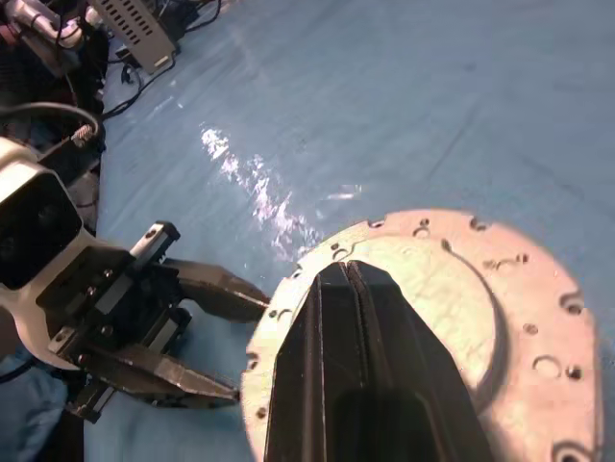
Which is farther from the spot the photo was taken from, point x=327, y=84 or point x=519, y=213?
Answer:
point x=327, y=84
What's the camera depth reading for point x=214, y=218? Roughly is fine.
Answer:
around 10 inches
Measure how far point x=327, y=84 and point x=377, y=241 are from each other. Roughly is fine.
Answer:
around 9 inches
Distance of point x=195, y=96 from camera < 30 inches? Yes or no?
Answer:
yes
